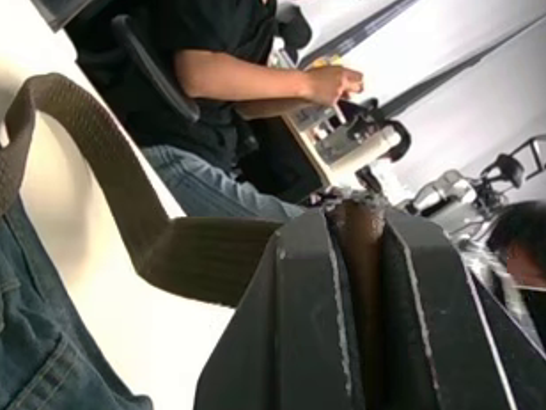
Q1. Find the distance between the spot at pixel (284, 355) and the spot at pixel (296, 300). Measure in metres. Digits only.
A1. 0.008

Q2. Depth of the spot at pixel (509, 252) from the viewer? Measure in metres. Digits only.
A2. 0.909

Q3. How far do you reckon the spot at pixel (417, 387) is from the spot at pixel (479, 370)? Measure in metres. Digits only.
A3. 0.006

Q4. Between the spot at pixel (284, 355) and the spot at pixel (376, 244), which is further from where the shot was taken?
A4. spot at pixel (376, 244)

